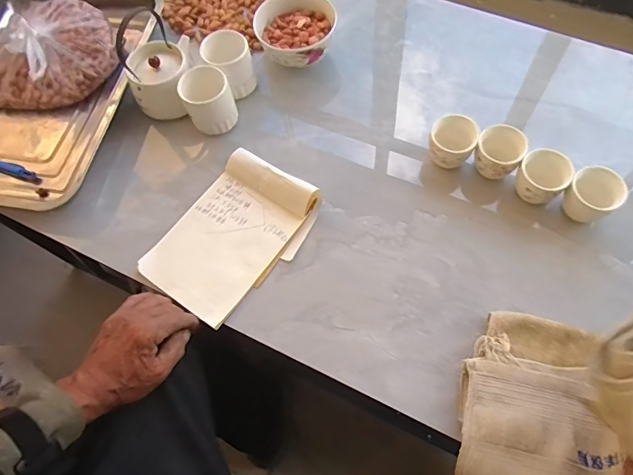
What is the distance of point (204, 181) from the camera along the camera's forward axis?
581 mm

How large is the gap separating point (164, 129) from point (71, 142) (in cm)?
12.5

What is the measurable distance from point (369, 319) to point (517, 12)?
1.315 meters

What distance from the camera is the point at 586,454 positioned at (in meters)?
0.397

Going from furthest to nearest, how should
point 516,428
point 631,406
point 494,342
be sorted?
point 494,342 → point 516,428 → point 631,406

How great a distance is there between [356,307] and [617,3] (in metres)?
1.434

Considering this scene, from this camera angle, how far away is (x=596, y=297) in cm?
47.8

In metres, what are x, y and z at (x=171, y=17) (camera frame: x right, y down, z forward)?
(-0.232, -0.353, 0.715)

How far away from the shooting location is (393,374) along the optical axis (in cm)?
46.2

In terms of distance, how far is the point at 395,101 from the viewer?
611mm

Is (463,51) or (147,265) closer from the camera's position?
(147,265)

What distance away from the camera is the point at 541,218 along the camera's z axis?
52.9cm

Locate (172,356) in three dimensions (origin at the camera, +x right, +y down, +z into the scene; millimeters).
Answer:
(-152, 127, 464)

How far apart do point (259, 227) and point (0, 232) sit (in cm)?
96.9

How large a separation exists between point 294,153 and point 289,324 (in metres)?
0.229

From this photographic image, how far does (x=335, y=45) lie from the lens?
0.659 metres

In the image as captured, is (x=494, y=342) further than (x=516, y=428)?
Yes

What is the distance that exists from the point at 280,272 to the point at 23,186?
1.240 ft

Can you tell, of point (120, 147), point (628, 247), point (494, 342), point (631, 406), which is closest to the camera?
point (631, 406)

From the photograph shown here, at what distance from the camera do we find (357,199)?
1.798 ft

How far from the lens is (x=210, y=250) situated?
0.532 meters

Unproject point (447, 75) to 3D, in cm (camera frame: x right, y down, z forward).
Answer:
(19.6, -24.1, 64.5)

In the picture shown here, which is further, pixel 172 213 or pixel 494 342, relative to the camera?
pixel 172 213
